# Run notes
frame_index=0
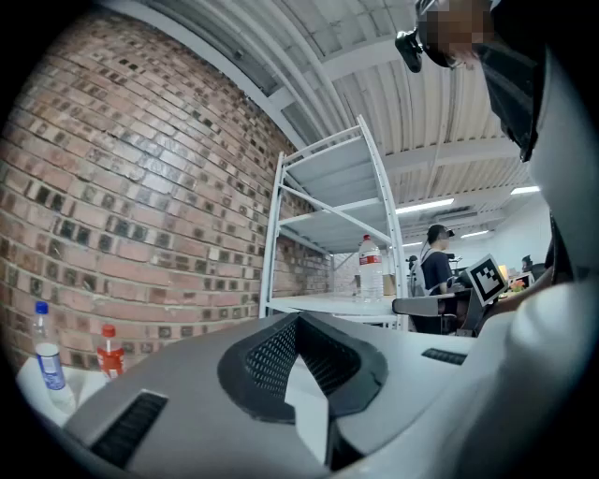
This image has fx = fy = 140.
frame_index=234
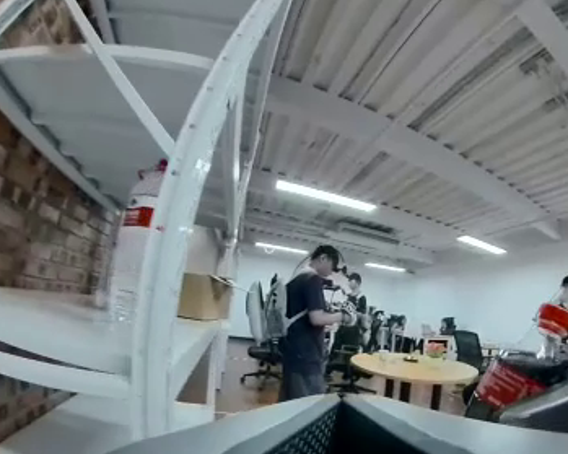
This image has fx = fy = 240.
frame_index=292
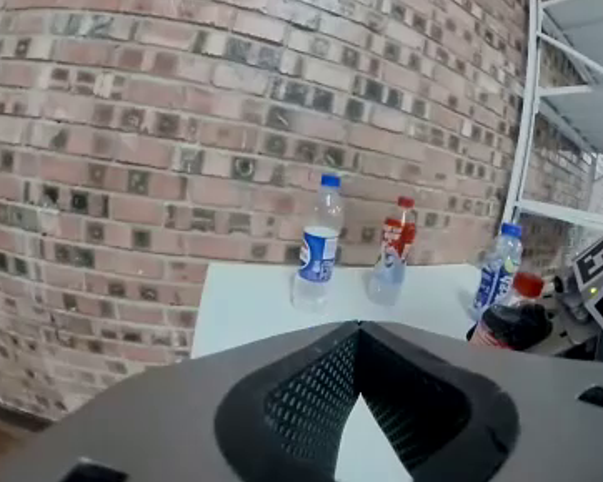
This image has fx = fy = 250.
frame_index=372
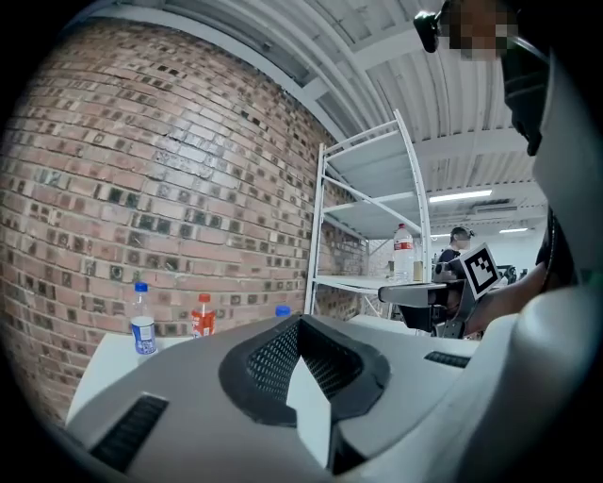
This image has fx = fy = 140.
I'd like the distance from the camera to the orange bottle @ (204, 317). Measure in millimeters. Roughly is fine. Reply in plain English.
303 mm or so.
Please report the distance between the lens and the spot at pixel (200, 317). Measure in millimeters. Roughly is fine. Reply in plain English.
I'd say 297 mm.
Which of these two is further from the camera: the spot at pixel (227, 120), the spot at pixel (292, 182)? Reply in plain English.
The spot at pixel (292, 182) is further.
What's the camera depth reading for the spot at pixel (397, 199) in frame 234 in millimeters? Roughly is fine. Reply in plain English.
Estimated at 3635 mm.
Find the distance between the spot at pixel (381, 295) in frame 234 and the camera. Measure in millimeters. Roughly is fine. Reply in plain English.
Looks like 4615 mm.
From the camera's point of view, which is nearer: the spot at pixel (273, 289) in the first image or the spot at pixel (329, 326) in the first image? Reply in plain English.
The nearer one is the spot at pixel (329, 326) in the first image.
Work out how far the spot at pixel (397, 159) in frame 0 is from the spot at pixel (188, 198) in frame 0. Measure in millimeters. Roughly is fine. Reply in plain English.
Estimated: 2578 mm.
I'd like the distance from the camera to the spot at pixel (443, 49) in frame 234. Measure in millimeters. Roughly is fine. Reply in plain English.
It's about 1394 mm away.
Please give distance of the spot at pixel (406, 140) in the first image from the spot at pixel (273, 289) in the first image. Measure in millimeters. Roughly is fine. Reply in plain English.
~2553 mm
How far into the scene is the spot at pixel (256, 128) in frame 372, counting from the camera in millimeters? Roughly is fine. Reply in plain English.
I'd estimate 656 mm.
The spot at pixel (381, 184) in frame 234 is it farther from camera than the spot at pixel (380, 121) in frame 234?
yes
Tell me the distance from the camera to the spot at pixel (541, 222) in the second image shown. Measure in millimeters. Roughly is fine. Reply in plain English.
I'd say 2583 mm.
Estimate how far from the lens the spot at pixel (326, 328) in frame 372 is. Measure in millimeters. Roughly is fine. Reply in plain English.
About 86 mm.
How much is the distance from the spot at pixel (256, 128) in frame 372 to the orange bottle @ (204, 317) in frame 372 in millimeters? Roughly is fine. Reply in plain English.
That's roughly 893 mm.
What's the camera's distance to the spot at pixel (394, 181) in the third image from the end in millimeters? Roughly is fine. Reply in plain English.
The spot at pixel (394, 181) in the third image from the end sits about 3186 mm away.
